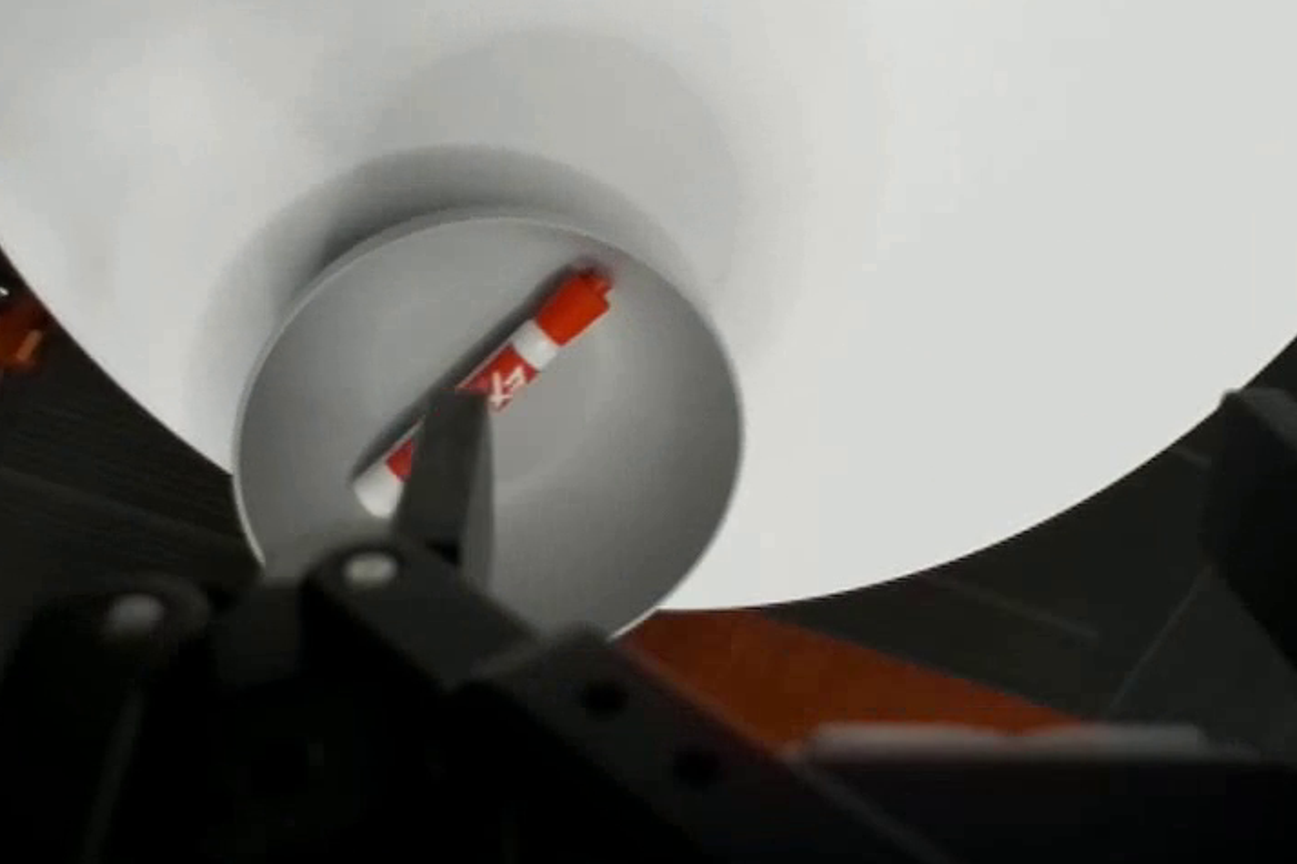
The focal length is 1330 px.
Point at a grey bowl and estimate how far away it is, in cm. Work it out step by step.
Position in the image: (613, 442)
Opposite edges: (263, 360), (738, 468)
Apparent size = sqrt((738 - 263)**2 + (468 - 360)**2) = 487 px
True size ~ 16.8 cm
Depth = focal length * true size / apparent size = 1330 * 16.8 / 487 = 45.9 cm
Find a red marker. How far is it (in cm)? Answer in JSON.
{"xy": [573, 306], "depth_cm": 48.7}
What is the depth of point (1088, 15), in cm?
50.4
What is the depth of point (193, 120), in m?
0.452
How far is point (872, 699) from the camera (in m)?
1.694
